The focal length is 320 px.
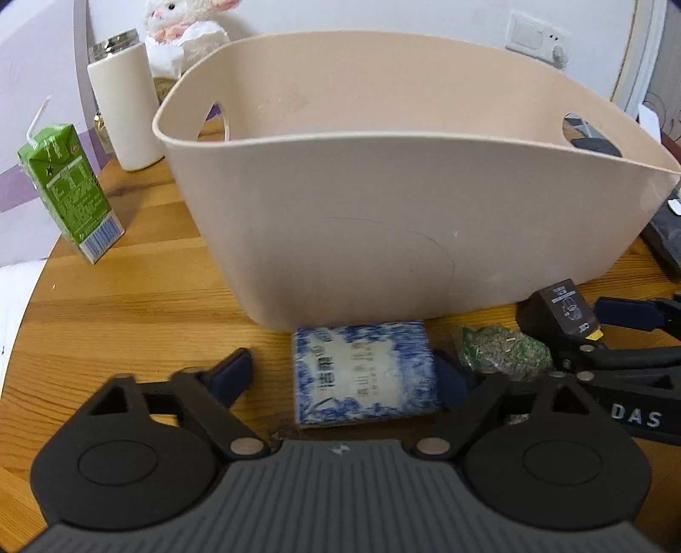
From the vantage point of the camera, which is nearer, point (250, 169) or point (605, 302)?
point (250, 169)

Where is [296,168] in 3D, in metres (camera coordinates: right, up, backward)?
(-0.011, 0.027, -0.075)

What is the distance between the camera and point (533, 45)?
1.420 feet

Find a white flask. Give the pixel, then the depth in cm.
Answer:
[124,102], 22.0 cm

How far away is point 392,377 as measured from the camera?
0.441ft

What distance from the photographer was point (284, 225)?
93 mm

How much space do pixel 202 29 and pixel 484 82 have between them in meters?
0.362

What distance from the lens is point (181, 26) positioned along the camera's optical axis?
0.964 ft

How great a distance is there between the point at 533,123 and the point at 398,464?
12.92 inches

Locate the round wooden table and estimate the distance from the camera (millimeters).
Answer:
(141,306), 178 millimeters

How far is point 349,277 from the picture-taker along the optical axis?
4.71 inches

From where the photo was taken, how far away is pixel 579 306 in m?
0.144

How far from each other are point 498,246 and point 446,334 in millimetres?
71

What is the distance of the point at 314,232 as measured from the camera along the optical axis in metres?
0.096

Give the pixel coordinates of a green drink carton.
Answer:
(70,192)

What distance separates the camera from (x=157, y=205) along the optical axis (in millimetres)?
242

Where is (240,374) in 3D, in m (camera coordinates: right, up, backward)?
(-0.044, -0.042, -0.128)

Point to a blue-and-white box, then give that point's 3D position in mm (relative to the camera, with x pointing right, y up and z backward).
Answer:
(366, 372), at (11, -42, -137)

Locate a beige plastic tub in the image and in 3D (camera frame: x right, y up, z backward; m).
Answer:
(383, 221), at (0.013, 0.017, -0.095)

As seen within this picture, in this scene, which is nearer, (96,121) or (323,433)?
(323,433)

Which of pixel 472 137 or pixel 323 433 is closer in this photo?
pixel 472 137

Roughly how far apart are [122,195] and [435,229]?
0.302 meters
